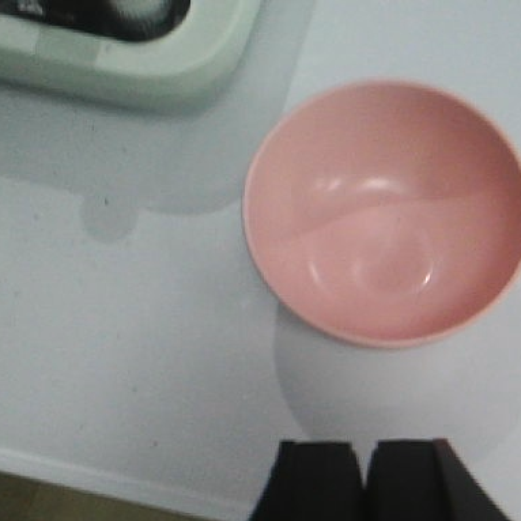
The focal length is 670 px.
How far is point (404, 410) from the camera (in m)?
0.337
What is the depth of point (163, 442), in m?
0.328
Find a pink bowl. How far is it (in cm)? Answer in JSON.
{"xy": [388, 207], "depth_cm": 36.3}
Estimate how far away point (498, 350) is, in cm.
34.9
